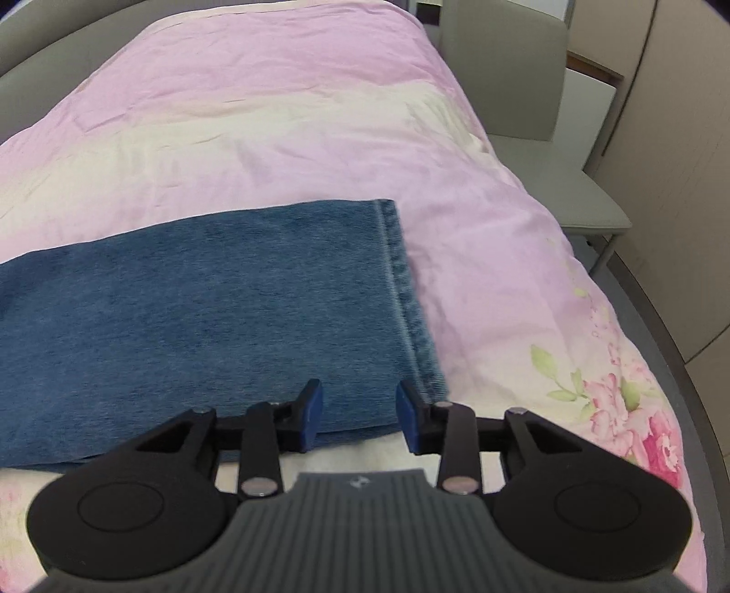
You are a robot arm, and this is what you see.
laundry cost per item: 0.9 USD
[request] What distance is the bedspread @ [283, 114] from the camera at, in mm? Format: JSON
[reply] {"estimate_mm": 418}
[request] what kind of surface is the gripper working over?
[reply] a bed with a floral sheet
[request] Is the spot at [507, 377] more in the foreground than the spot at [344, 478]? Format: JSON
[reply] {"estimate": false}
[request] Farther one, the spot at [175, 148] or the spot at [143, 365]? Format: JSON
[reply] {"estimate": "spot at [175, 148]"}
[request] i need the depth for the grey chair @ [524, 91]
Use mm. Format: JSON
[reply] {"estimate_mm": 749}
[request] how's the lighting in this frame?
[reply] It's bright and fairly even, with no harsh shadows.
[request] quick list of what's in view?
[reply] folded denim, bed, floral bedding, chair, black gripper
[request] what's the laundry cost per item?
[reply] 0.9 USD
